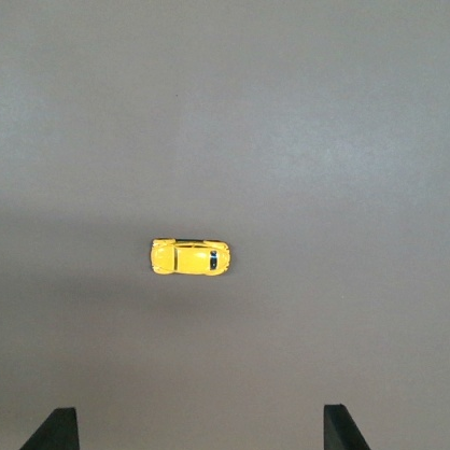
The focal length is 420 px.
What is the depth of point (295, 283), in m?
0.577
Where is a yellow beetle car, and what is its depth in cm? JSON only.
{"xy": [173, 255], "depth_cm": 53.3}
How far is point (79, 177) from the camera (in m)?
0.569
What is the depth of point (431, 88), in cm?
52.3
